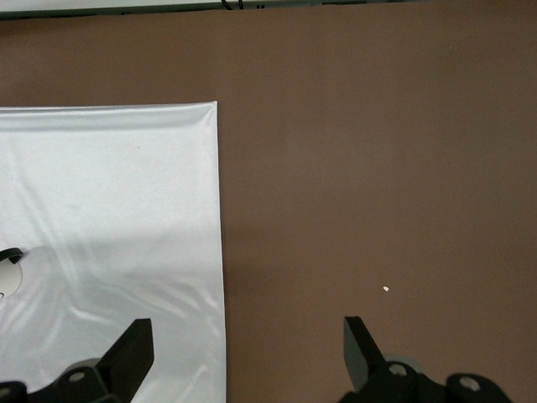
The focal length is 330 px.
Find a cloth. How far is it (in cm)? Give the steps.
Pixel: (111, 203)
Edge pixels: (26, 252), (221, 252)
Size in pixels = 221 - 26 = 195 px
Real size: about 36.9 cm
Depth = focal length * real size / size in pixels = 330 * 36.9 / 195 = 62.4 cm
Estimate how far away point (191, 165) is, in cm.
59.9
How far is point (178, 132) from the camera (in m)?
0.597
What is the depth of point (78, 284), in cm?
60.9
